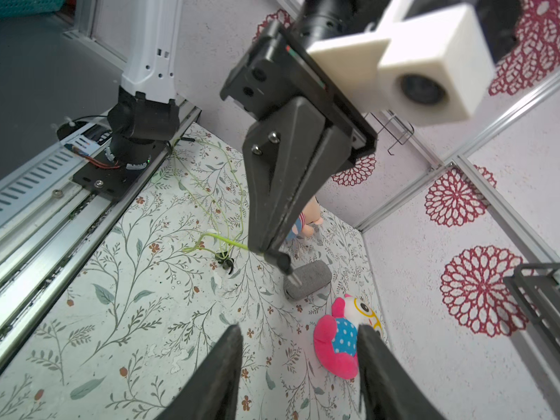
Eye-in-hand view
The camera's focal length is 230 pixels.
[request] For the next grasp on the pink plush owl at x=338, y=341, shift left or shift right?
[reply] right
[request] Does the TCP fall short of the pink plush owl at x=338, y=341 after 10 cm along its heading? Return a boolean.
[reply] True
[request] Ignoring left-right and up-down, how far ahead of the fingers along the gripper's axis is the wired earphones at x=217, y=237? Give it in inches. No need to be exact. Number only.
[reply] 13
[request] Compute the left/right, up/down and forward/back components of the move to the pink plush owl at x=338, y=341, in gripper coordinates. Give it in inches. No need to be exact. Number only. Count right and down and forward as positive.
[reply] [3, 14, 10]
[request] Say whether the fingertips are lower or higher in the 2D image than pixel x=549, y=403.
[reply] Higher
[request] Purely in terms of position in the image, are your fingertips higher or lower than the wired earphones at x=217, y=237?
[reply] Lower
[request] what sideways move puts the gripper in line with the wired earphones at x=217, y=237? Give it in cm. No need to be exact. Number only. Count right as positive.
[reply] -17
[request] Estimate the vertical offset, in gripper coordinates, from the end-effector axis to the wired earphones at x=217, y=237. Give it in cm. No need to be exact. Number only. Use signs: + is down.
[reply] 17
